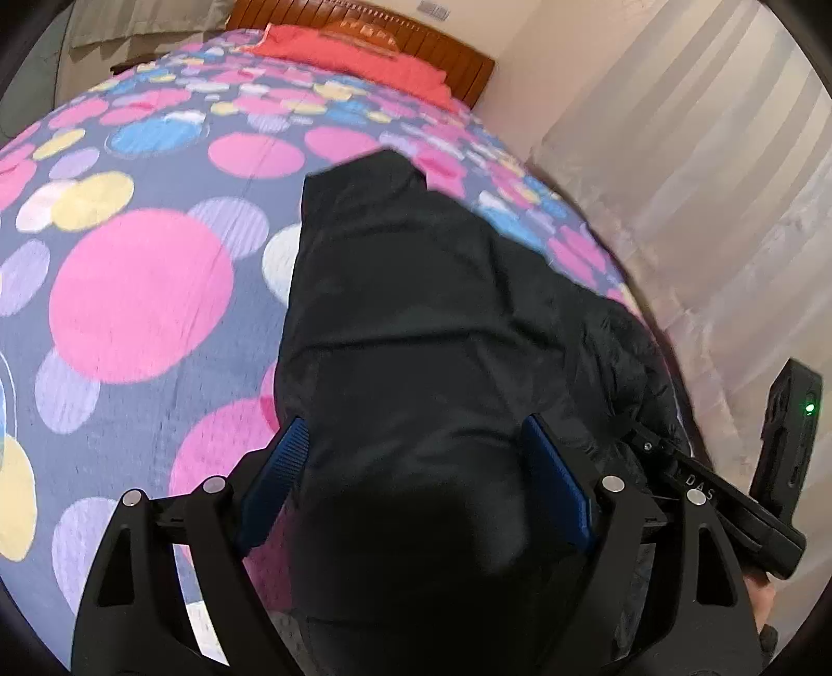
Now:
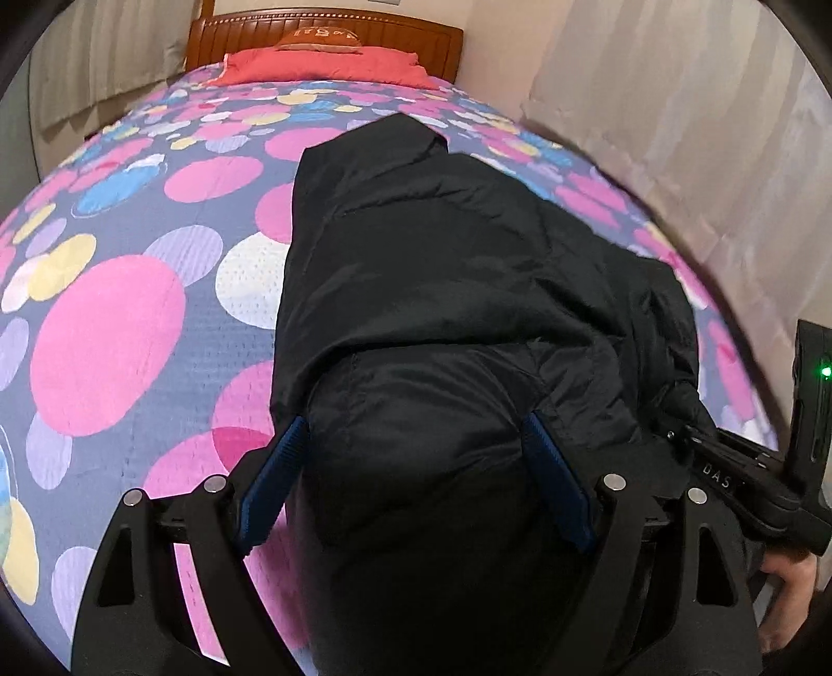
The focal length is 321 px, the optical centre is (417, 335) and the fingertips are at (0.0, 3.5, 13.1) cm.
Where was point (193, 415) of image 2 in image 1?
[241, 382]
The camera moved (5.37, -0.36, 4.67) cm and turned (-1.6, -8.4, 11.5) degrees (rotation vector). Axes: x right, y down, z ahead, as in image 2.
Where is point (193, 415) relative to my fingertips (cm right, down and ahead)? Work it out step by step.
In image 1: (241, 382)
Lens distortion: too large to triangulate
Depth ≈ 14.9 cm
Right of the camera ≈ -13.0 cm
Down from the camera ≈ 4.7 cm
Offset = (right, down, depth) − fingertips = (-13.0, 4.7, 14.9) − (0.0, 3.5, 13.1) = (-13.0, 1.2, 1.8) cm
Would the fingertips close on that exact spot? no
